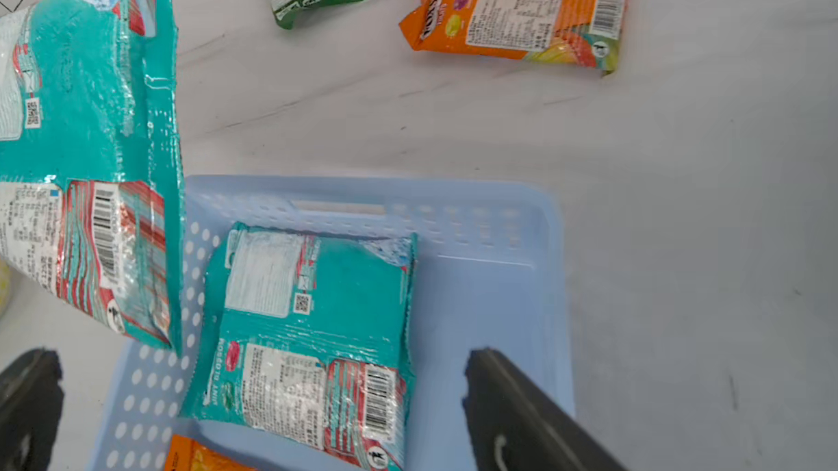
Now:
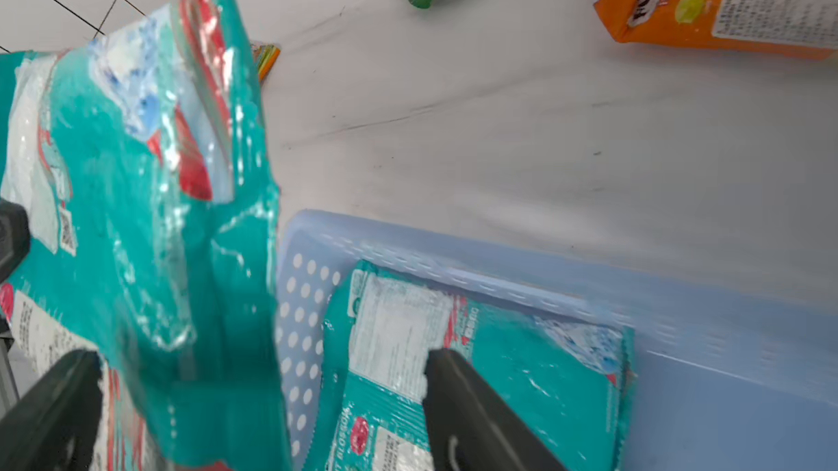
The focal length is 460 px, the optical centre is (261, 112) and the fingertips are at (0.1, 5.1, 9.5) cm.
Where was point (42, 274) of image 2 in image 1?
[4, 160]
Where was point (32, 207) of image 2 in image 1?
out of view
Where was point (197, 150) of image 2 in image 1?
[138, 8]
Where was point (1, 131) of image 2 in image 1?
out of view
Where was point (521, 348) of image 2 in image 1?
[348, 260]
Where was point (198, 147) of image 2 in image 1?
[138, 7]
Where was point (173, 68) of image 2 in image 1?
out of view
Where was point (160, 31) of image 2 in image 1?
out of view
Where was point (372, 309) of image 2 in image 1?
[243, 256]
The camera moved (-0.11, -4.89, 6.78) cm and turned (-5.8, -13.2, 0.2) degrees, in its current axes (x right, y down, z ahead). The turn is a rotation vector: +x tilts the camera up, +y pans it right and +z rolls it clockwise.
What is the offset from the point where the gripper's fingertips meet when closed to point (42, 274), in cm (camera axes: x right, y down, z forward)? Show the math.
Match in image 1: (4, 160)
Lens distortion: small
Without the rotation = (4, 160) rotated by (5.8, 13.2, -0.2) degrees = (130, 111)
Shift in y = 111 − 274 = -163 px
Pixels from centre = 111 − 112 = -1 px
Depth = (focal length × move down − pixels from centre × move ahead) ÷ shift = (460 × (-4.89) − (-1) × 6.78) ÷ (-163) = (-2249.4 − (-6.78)) ÷ (-163) = -2242.62 ÷ (-163) = 13.8 cm
Right of the camera ≈ -6.5 cm
Down from the camera ≈ 4.5 cm
From the fingertips = (right, down, depth) − fingertips = (-6.5, 4.5, 13.8) − (0.1, 5.1, 9.5) = (-6.6, -0.6, 4.3) cm
Between the fingers? no
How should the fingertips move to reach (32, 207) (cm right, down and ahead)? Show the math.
Match in image 1: out of view, so can't triangulate
Depth by eye ≈ 15.2 cm
Right of the camera ≈ -7.5 cm
Down from the camera ≈ 2.9 cm
From the fingertips = (right, down, depth) − fingertips = (-7.5, 2.9, 15.2) − (0.1, 5.1, 9.5) = (-7.6, -2.2, 5.7) cm
Between the fingers? no
